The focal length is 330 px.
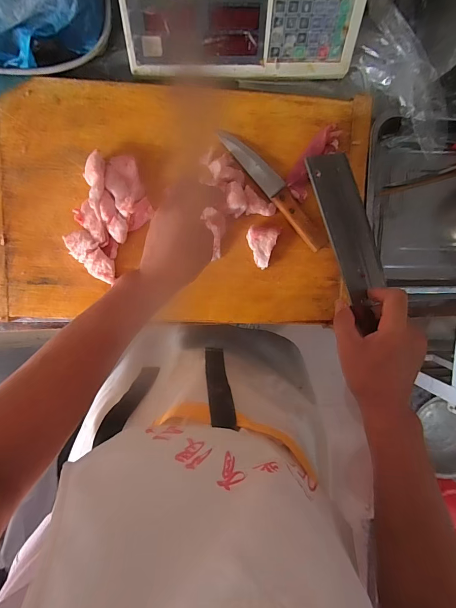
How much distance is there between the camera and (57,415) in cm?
30.8

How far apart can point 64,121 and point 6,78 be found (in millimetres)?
97

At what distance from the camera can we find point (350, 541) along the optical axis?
1.225 feet

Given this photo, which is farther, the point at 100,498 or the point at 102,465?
the point at 102,465

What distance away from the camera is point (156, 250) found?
0.39 meters

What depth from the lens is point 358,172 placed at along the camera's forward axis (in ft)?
1.73

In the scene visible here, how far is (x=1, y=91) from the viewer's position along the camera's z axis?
47.5 centimetres

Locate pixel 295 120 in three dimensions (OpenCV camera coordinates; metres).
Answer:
(0.103, -0.281, 0.506)

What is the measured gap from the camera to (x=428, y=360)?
1503 mm

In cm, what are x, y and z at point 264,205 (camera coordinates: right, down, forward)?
(5.6, -15.3, 51.5)

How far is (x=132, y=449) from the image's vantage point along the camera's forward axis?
28.1 cm

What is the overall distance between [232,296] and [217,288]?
0.092ft

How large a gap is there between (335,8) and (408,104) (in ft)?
0.55

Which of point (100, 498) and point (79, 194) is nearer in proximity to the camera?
point (100, 498)

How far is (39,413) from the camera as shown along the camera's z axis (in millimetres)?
296

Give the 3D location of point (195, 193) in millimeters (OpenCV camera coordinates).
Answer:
(-38, -130, 388)

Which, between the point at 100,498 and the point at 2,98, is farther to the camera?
the point at 2,98

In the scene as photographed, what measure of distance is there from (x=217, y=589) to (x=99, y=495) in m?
0.12

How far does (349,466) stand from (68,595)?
0.42 meters

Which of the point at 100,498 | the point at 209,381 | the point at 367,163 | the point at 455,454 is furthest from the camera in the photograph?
the point at 455,454

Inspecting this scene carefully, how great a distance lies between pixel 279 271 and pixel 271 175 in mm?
147

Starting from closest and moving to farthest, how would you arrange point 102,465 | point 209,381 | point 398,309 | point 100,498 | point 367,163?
1. point 100,498
2. point 102,465
3. point 398,309
4. point 209,381
5. point 367,163

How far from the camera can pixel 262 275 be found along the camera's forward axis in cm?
53.2
